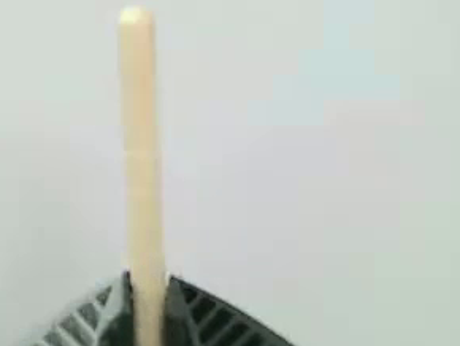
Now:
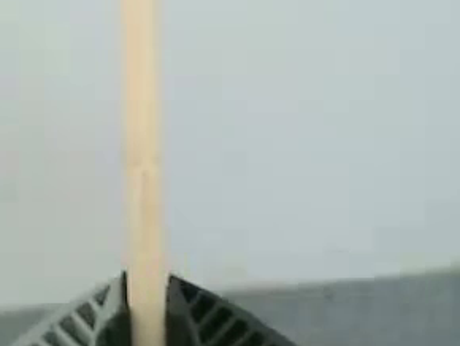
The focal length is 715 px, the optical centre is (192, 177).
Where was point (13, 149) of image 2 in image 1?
[121, 257]
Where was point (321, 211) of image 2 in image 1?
out of view
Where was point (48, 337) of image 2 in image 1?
on the gripper
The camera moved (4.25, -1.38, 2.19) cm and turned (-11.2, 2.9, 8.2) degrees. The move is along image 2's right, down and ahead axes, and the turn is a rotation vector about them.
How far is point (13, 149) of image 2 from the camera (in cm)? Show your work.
Match in image 1: (121, 257)
Lens distortion: small
Without the rotation = (121, 257) rotated by (11.2, -2.9, -8.2) degrees = (87, 129)
Parallax in x = 87 - 13 = 74 px
Pixels from centre = 87 - 192 = -105 px
Depth = (focal length * move right - pixels from centre * move ahead) / parallax = (715 * 4.25 - (-105) * 2.19) / 74 = (3038.75 - (-229.95)) / 74 = 3268.7 / 74 = 44.2 cm
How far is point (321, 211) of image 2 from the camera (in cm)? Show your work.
Match in image 1: out of view, so can't triangulate
Depth by eye ≈ 58.5 cm
